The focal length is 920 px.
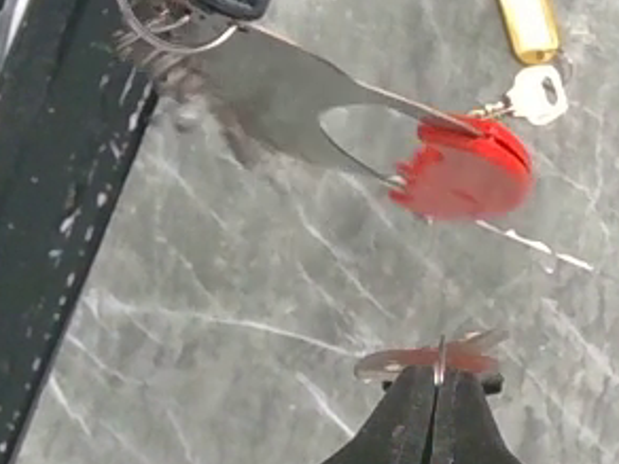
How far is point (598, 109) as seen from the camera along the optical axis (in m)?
0.415

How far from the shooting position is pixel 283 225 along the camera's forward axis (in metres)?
0.430

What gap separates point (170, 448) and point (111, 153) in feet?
0.448

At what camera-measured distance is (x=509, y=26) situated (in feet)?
1.354

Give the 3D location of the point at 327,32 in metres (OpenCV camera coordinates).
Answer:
(0.010, -0.090, 0.426)

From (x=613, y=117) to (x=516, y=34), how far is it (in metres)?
0.059

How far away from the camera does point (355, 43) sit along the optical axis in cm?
42.4

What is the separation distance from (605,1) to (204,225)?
0.211m

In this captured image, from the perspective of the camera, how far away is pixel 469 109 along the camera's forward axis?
1.380 ft

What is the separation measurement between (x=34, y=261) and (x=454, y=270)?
0.619ft

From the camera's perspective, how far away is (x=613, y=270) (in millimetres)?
416

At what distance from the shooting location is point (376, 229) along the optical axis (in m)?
0.426

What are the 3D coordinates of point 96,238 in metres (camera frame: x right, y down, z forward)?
(-0.093, 0.003, 0.437)

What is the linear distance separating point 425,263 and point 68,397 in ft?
0.569

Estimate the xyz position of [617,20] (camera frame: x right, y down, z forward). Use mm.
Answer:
(143, -99, 413)

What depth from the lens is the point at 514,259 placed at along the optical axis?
0.420 metres

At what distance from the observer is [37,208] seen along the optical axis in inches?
17.21

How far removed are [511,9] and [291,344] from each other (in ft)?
0.600
